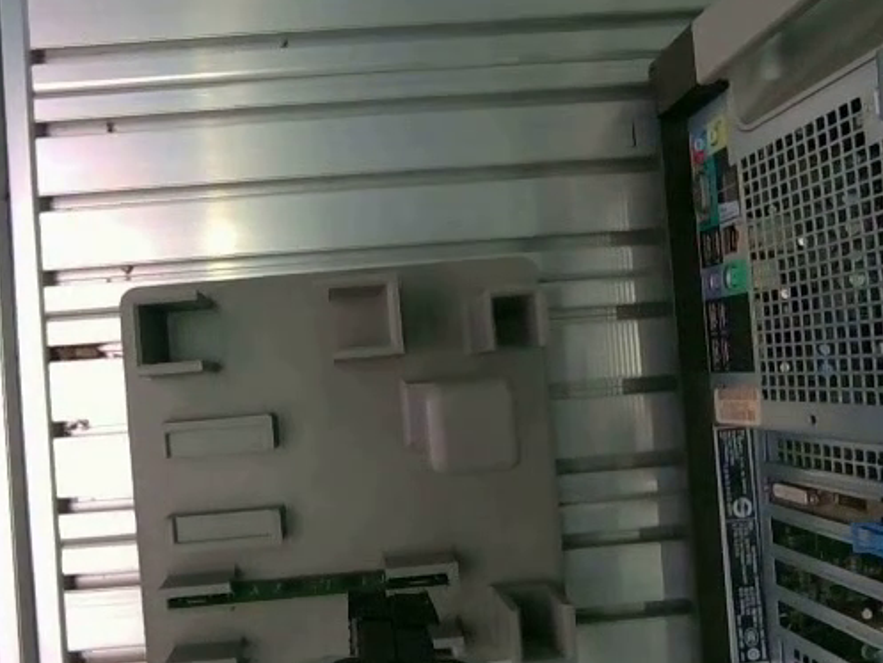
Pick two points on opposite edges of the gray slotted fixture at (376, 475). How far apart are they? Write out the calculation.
Physical span ≈ 21.4 cm
Edge pixels: (136, 495), (550, 462)
Apparent span = sqrt((550 - 136)^2 + (495 - 462)^2) = 415 px
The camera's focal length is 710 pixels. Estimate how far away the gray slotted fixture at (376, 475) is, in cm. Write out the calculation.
Distance from the camera = focal length * physical span / apparent span = 710 * 21.4 / 415 = 36.6 cm
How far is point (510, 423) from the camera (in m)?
0.226
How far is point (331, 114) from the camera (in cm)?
37.5
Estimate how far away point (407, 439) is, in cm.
35.9
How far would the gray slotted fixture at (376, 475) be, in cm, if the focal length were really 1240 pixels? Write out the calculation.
Distance from the camera = focal length * physical span / apparent span = 1240 * 21.4 / 415 = 63.9 cm
